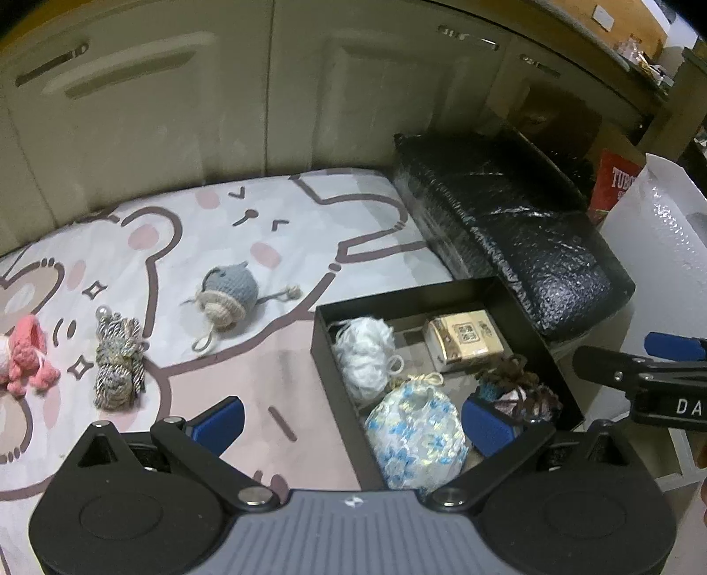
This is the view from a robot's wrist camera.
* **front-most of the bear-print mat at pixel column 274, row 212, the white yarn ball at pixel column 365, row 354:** the white yarn ball
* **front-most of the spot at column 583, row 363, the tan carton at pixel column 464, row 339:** the spot at column 583, row 363
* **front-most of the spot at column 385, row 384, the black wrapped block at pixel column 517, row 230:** the spot at column 385, row 384
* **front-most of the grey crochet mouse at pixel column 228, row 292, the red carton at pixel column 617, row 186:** the grey crochet mouse
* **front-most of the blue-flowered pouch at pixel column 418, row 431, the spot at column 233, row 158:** the blue-flowered pouch at pixel column 418, row 431
